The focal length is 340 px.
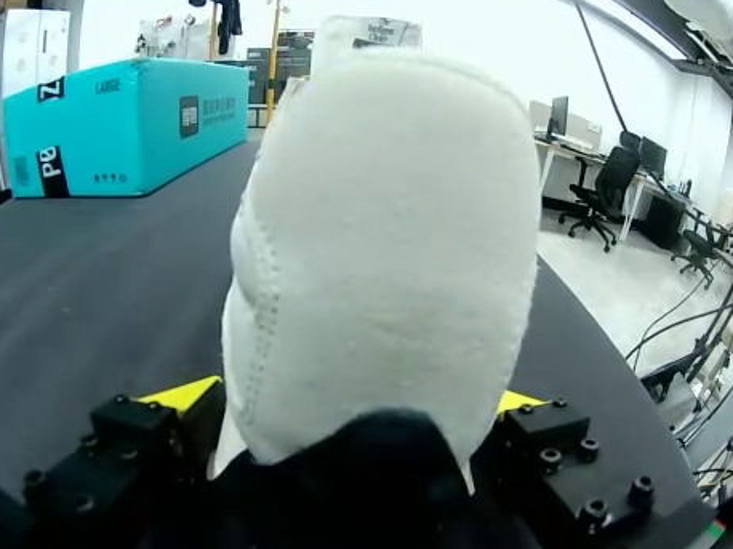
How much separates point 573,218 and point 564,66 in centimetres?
162.2

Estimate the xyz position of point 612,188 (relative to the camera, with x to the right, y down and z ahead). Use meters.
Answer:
(2.186, -0.728, 2.322)

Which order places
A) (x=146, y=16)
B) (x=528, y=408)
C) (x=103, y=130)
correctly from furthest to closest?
(x=146, y=16), (x=103, y=130), (x=528, y=408)

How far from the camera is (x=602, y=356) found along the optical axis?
171 millimetres

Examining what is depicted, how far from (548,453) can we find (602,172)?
10.331 ft

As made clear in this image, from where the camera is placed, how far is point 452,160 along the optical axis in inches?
2.27

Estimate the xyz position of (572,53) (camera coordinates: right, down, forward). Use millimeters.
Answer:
(2224, -2266, 2473)

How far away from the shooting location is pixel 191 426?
0.253ft

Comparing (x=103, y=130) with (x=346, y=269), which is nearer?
(x=346, y=269)

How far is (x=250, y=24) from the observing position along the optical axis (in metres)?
2.21

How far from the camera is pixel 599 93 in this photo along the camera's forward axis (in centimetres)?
268.4

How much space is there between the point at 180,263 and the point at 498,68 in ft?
11.26

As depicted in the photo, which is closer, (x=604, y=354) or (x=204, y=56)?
(x=604, y=354)

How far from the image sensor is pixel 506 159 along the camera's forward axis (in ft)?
0.19

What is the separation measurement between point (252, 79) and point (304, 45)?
0.51 m

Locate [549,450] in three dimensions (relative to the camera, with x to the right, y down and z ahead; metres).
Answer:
(0.048, 0.045, 0.068)

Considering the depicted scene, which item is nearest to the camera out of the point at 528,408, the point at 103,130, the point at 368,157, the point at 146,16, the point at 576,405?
the point at 368,157

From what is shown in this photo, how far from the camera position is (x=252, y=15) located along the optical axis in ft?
7.14

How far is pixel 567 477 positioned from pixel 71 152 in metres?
0.48

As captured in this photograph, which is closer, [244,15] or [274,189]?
[274,189]

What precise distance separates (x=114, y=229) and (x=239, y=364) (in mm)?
260

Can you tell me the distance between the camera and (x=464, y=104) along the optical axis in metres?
0.06

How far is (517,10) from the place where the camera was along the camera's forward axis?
227.7 cm
